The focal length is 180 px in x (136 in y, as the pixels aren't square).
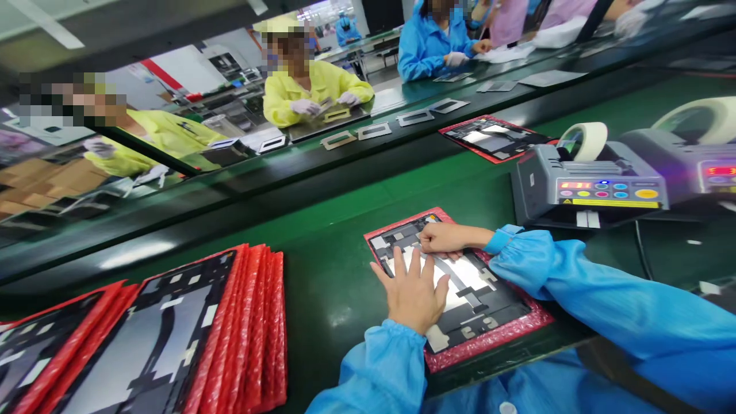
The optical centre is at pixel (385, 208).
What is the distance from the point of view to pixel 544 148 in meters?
0.302

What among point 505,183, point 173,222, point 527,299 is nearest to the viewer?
point 527,299

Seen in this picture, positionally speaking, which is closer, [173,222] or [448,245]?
[448,245]

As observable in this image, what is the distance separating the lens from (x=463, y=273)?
30.3 cm

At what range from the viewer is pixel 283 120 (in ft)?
2.855

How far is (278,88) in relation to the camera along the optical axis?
2.934ft

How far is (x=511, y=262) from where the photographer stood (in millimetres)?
226

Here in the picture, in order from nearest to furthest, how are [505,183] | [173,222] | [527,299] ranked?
[527,299] < [505,183] < [173,222]

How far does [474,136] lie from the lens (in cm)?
55.4

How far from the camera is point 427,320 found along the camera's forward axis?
0.808 ft

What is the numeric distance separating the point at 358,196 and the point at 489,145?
16.53 inches

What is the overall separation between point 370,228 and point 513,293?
0.962ft

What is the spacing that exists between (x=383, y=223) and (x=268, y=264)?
10.18 inches

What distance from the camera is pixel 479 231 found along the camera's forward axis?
0.887 ft

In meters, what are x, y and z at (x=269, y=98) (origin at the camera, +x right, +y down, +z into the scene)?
(-0.584, -0.736, 0.910)

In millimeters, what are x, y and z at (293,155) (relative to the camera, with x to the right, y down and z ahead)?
(-406, -315, 808)

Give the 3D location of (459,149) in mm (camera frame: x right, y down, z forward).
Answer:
(224, -233, 536)

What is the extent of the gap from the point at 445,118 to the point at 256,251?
2.642 feet

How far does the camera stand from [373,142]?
685 millimetres

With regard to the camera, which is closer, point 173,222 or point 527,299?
point 527,299

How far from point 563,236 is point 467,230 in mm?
184

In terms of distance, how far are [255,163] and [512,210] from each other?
101.5 cm
